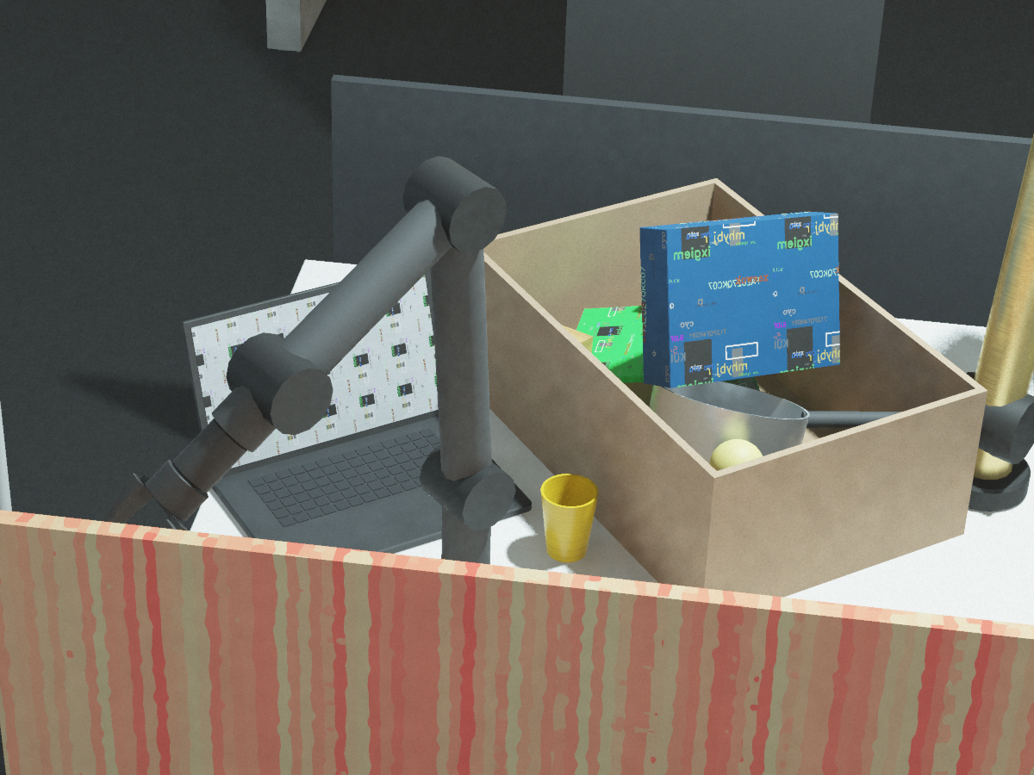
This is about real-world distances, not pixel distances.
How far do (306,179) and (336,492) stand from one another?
2.131 m

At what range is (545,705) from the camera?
2.262 m

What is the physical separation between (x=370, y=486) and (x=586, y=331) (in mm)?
381

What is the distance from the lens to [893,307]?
12.466 feet

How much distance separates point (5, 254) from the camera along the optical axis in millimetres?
4850

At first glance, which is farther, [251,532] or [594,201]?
[594,201]

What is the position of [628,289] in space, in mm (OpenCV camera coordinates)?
(156, -137, 3404)

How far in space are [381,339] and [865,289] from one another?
944 mm

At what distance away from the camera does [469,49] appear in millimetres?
5689

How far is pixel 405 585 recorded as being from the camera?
2206 millimetres

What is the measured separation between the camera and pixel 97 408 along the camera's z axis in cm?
440.7

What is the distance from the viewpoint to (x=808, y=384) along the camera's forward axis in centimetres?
330.2

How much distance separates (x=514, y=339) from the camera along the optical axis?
3168mm

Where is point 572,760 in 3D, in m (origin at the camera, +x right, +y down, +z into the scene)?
(0.053, 0.353, 2.294)

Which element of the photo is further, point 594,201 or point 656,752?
point 594,201

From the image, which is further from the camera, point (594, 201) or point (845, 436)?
point (594, 201)

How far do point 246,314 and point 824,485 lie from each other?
0.765 metres
